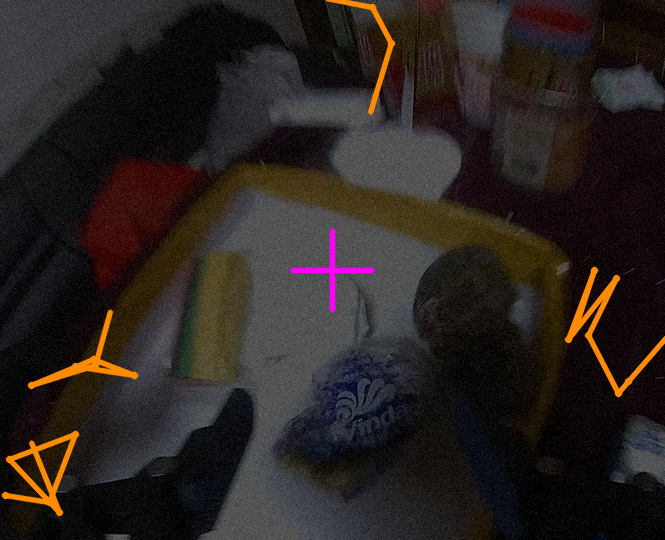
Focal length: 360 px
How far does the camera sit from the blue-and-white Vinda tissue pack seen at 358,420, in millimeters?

141mm

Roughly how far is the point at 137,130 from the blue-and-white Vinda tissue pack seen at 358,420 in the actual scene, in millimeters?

1107mm

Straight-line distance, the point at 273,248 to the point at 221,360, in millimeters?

80mm

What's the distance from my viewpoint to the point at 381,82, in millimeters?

308mm

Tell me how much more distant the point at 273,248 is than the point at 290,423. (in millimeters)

69mm

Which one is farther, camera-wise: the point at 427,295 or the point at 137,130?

the point at 137,130

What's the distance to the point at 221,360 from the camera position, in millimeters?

187mm

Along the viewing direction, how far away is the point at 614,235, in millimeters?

191mm

